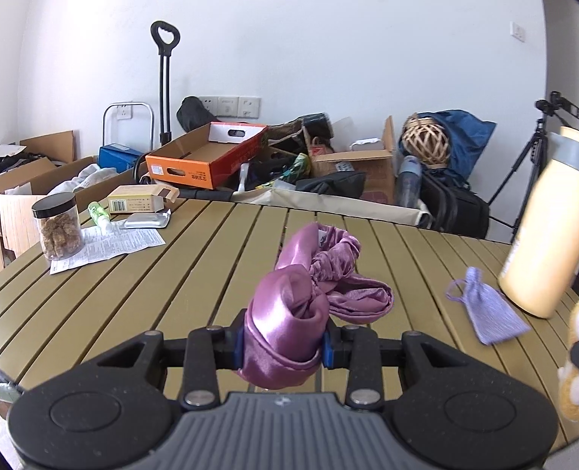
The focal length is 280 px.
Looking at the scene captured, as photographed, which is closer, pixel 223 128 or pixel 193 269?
pixel 193 269

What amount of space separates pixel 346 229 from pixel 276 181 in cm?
23.2

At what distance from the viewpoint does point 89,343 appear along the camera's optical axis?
233mm

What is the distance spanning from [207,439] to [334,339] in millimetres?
67

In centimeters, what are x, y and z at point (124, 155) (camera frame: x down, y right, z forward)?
(-34.7, -69.5, 102.1)

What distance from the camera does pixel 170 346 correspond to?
0.292 feet

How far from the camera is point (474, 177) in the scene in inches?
42.70

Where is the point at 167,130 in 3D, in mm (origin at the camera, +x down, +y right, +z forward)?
(-379, -434, 900)

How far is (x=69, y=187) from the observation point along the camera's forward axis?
781mm

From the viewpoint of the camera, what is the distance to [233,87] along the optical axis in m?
1.031

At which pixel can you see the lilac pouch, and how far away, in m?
[490, 309], 0.334 m

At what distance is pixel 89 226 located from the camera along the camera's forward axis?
0.473m

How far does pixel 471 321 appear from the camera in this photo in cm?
32.7

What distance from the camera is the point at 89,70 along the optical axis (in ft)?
3.149

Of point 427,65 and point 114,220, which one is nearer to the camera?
point 114,220

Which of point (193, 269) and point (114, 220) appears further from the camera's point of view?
point (114, 220)

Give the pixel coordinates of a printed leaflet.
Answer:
(104, 246)

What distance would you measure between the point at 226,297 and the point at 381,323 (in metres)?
0.195

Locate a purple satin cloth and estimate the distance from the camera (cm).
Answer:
[305,292], 11.5 cm

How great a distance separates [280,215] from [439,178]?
67.3 cm

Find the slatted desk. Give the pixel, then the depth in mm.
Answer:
(195, 254), 425 mm
